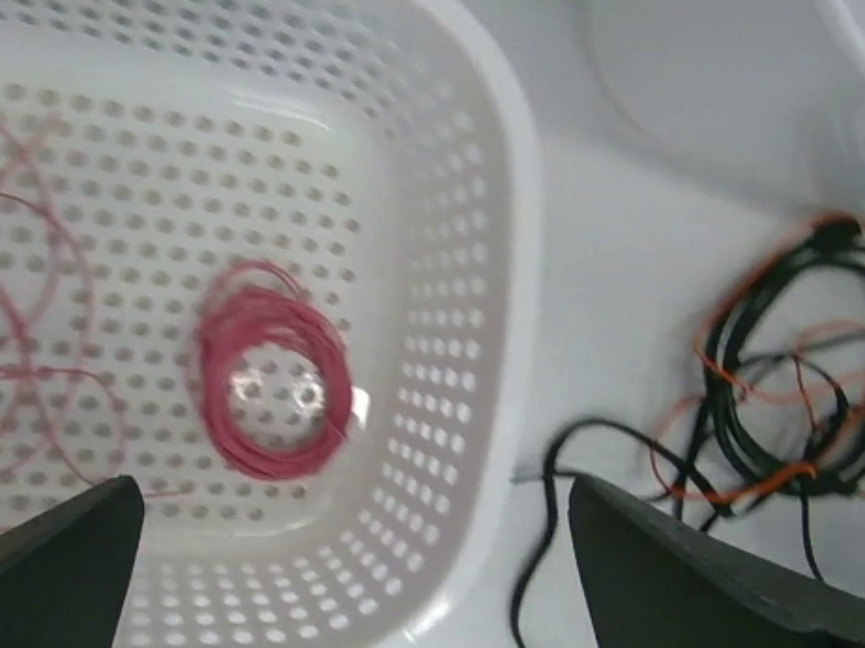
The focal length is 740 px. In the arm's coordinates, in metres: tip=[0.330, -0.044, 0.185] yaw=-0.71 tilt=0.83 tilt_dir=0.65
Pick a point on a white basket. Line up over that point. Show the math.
White basket: at (311, 115)
Going straight down, the gripper lands at: (247, 420)
Error right in the image ≈ 0.027 m
Error up in the image ≈ 0.129 m
Image right, in the arm's axes = (cos(yaw), sin(yaw)) = (cos(-0.71), sin(-0.71)) = (0.758, -0.652)
Image up, in the arm's axes = (-sin(yaw), cos(yaw)) = (0.652, 0.758)
Move = error right × image right + error up × image up = 0.027 × (0.758, -0.652) + 0.129 × (0.652, 0.758) = (0.105, 0.080) m
Goal = tip + move = (0.330, -0.044) + (0.105, 0.080) = (0.435, 0.036) m
Distance to move = √(0.105² + 0.080²) = 0.132 m
Already lined up (within 0.02 m)? 0.132 ≥ 0.02, so no
